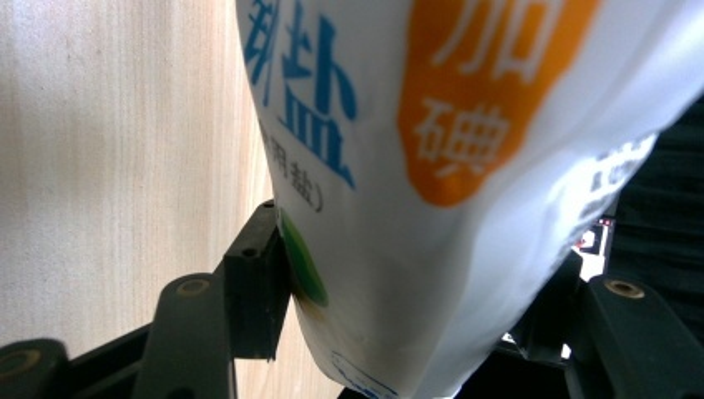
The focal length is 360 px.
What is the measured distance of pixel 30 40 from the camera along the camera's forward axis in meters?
0.113

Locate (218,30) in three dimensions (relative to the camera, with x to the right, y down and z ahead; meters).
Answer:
(-0.067, -0.084, 0.180)

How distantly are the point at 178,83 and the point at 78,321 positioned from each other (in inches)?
4.21

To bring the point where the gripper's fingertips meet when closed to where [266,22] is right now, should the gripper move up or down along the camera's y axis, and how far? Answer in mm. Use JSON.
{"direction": "up", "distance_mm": 31}

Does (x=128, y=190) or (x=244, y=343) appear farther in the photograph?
(x=128, y=190)

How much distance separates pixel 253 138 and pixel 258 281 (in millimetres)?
157

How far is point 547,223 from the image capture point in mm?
53

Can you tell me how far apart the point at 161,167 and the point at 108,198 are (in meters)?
0.027

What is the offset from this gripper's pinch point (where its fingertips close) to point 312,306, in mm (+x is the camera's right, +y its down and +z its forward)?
(-17, 17, -33)

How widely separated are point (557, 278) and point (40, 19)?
165 millimetres

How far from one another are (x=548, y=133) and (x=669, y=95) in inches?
0.58

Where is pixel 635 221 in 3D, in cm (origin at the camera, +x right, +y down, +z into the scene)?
(172.3, 13.9, 217.4)

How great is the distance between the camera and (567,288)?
0.076m

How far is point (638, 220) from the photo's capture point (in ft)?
7.116

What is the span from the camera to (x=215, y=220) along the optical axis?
0.649 ft

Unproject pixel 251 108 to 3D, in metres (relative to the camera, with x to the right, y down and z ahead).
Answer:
(-0.058, -0.053, 0.211)

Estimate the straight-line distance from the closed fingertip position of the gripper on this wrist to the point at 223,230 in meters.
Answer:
0.124

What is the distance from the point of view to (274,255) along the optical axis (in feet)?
0.259

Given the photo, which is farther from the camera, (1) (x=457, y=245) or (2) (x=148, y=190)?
(2) (x=148, y=190)

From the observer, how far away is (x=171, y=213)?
0.564ft

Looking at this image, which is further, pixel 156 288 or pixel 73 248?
pixel 156 288

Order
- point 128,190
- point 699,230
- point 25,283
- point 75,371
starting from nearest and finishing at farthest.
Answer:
point 75,371
point 25,283
point 128,190
point 699,230

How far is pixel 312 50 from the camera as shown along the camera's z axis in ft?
0.153

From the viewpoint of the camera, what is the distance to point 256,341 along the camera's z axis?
0.078 m

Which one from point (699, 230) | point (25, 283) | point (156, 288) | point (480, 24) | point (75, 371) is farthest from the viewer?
point (699, 230)

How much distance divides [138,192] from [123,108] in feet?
0.114

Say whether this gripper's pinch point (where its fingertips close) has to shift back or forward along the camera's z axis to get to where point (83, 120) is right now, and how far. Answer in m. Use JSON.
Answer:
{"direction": "forward", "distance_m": 0.018}
